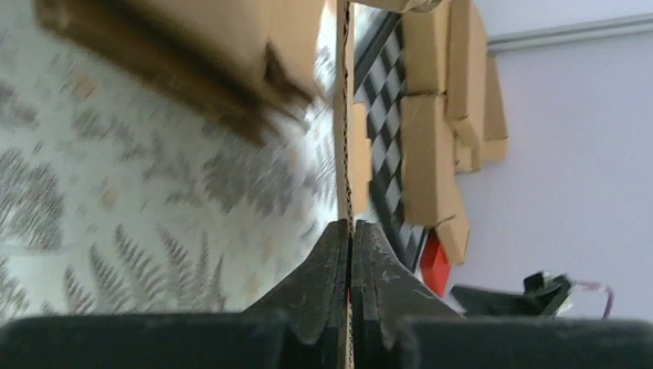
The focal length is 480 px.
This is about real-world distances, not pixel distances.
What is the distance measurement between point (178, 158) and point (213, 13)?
0.105 m

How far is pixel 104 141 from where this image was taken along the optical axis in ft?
0.957

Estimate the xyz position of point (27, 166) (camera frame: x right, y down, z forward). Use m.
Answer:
(-0.153, -0.010, 0.254)

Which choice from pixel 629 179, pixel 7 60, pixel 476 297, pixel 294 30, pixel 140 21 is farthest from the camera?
pixel 629 179

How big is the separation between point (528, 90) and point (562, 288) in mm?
553

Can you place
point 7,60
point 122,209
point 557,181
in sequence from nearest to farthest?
point 7,60 → point 122,209 → point 557,181

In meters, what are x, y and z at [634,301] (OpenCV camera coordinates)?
(0.516, 0.196, 0.757)

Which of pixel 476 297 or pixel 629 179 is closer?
pixel 476 297

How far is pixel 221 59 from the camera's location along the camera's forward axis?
334 mm

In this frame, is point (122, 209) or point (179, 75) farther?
point (122, 209)

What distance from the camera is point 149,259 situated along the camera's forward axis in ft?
1.048

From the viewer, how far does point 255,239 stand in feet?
1.361

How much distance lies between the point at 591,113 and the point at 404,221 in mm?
464

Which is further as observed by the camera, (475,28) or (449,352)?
(475,28)

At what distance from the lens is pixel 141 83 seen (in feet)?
1.031

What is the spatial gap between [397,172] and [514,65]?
1.550 feet

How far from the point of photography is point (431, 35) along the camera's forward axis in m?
0.653

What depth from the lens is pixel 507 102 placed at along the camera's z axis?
935mm

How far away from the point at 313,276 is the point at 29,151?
221mm

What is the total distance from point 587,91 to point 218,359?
0.987m

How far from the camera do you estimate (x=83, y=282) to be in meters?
0.280

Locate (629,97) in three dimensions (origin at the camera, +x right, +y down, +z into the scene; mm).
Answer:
(555, -159, 820)

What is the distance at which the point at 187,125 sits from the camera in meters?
0.348
